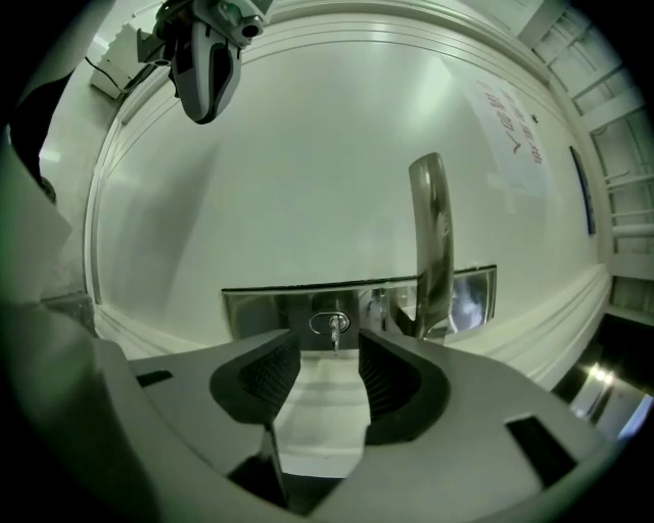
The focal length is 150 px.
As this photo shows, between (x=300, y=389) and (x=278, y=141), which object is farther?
(x=278, y=141)

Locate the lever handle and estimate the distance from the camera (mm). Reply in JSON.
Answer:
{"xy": [431, 244], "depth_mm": 84}

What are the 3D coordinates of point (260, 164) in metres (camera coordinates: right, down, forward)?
(-0.080, -0.112, 0.161)

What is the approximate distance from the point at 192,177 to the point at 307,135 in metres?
0.180

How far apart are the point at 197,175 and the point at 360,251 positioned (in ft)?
0.825

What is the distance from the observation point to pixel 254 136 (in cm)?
16.0

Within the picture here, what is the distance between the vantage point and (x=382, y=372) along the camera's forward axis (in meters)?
0.066

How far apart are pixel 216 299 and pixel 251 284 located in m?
0.063

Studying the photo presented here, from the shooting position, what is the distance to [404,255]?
150 millimetres

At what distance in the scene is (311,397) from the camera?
12.7 centimetres

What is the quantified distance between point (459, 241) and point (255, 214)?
232mm

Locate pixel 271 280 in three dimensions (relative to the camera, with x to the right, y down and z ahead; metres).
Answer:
(-0.062, 0.025, 0.164)

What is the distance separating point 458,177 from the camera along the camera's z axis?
0.452 ft

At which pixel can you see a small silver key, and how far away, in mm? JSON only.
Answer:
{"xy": [334, 329], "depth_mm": 147}

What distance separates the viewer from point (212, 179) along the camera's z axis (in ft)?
0.553

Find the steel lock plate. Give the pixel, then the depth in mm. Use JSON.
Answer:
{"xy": [268, 306], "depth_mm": 158}

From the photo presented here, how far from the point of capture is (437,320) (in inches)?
3.21

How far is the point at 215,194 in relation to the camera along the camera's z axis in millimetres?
169

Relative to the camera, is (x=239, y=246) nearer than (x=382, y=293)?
No
